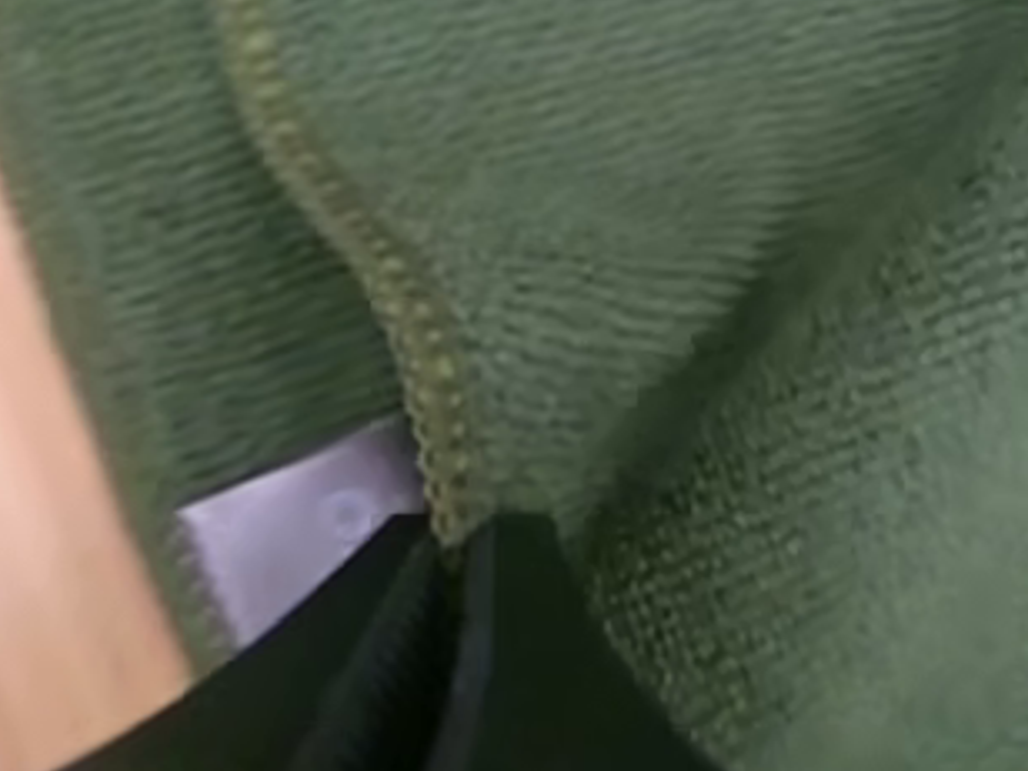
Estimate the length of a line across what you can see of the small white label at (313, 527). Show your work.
Actual size ≈ 2.5 cm
Edges: (202, 583), (420, 474)
Apparent size = sqrt((420 - 202)^2 + (583 - 474)^2) = 244 px
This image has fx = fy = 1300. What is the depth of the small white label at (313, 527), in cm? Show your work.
Depth = focal length * actual size / apparent size = 1300 * 2.5 / 244 = 13.3 cm
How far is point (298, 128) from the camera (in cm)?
14.2
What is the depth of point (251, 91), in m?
0.141
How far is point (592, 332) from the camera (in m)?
0.149
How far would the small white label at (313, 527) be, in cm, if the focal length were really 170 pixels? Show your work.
Depth = focal length * actual size / apparent size = 170 * 2.5 / 244 = 1.7 cm
